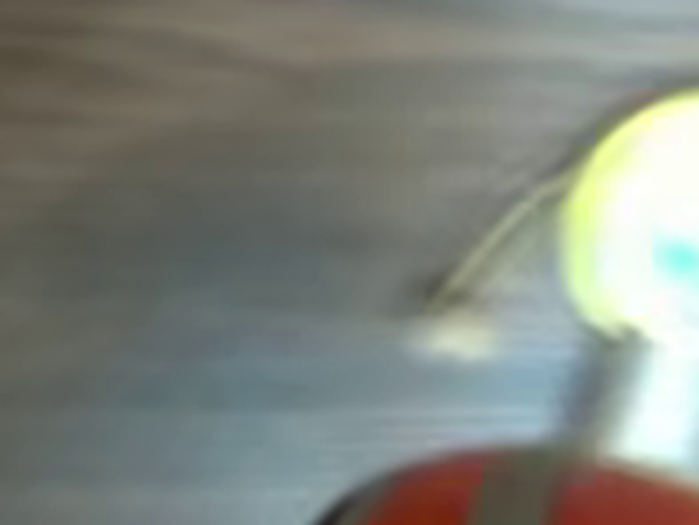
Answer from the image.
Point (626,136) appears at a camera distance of eight inches.
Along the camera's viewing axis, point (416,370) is nine inches out.
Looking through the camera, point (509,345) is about nine inches away.
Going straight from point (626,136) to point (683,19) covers one inch.
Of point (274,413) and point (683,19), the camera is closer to point (683,19).
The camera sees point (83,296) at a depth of nine inches.
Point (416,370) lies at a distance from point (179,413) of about two inches.
